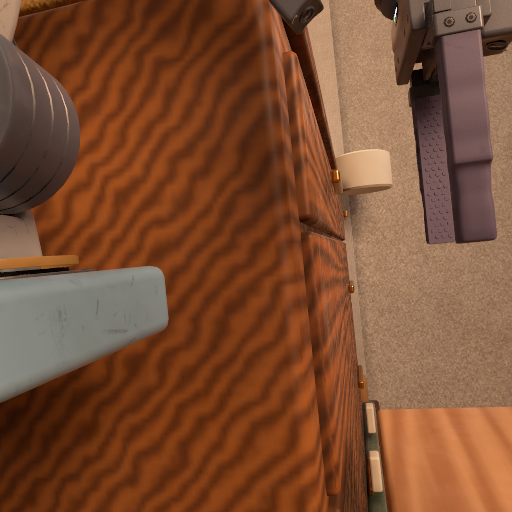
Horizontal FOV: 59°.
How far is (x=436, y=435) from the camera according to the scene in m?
0.52

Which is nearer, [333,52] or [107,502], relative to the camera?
[107,502]

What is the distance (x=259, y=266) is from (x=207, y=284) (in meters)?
0.05

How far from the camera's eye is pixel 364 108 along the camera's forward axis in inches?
100.59

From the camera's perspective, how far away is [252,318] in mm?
407

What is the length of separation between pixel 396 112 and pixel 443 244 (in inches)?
30.87

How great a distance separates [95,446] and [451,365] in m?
2.43

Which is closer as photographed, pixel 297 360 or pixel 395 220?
pixel 297 360

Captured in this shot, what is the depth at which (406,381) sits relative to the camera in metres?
2.54

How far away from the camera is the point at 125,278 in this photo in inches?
10.88

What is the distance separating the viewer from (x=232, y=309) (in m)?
0.41

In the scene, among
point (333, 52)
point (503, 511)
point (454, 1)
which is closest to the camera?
point (454, 1)

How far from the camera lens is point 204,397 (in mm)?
419

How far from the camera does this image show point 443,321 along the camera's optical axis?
2.49m

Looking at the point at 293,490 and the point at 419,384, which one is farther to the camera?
the point at 419,384

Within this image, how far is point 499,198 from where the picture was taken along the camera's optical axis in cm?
241.5

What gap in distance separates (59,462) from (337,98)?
2416 mm

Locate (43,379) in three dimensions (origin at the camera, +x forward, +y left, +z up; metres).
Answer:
(0.199, 0.094, -0.055)

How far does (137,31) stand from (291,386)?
1.184 ft

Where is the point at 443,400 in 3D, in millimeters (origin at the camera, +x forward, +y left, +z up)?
(2498, -1045, -806)

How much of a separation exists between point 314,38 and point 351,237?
1.14 meters

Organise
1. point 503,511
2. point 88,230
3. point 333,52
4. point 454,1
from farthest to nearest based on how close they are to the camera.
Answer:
point 333,52 → point 88,230 → point 503,511 → point 454,1

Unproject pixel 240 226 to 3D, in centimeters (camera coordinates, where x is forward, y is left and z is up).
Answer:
(40.8, 1.4, 2.7)
